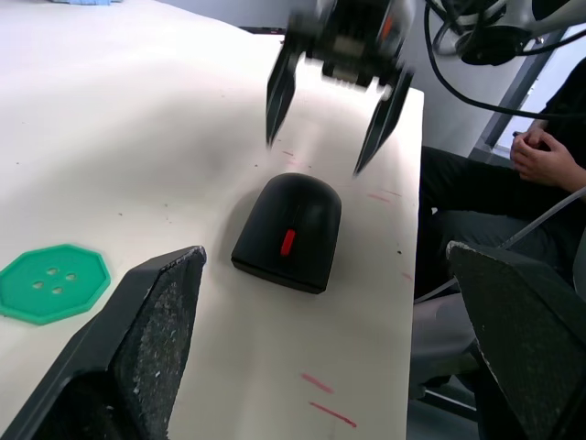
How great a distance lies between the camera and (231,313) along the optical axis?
19.0 cm

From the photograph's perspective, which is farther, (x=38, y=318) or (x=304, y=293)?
(x=304, y=293)

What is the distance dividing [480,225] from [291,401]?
2.735 feet

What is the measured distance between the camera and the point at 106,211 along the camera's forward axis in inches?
8.89

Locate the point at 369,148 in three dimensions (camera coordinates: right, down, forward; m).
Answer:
(0.051, -0.046, 0.237)

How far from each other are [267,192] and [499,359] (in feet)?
0.611

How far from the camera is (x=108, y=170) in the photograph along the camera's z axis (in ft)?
0.850

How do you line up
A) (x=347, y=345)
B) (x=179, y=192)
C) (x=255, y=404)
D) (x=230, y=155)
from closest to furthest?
(x=255, y=404)
(x=347, y=345)
(x=179, y=192)
(x=230, y=155)

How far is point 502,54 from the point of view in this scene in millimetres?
318

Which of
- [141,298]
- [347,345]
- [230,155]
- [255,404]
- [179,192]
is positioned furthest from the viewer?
[230,155]

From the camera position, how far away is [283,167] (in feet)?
1.077

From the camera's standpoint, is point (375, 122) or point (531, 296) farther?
point (375, 122)

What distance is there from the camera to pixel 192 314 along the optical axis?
0.307 ft

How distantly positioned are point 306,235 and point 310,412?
0.102 meters

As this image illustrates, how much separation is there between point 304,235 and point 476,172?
0.879 meters

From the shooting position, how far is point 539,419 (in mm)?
67

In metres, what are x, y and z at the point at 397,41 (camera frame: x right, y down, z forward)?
(0.067, -0.110, 0.225)

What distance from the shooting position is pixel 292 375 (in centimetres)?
17.1

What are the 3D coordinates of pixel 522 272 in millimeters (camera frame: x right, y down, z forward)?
(48, 11, 74)

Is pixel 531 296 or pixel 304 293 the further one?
pixel 304 293

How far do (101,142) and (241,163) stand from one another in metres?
0.112

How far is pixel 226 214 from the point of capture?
255mm

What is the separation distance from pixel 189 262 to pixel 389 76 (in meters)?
0.194
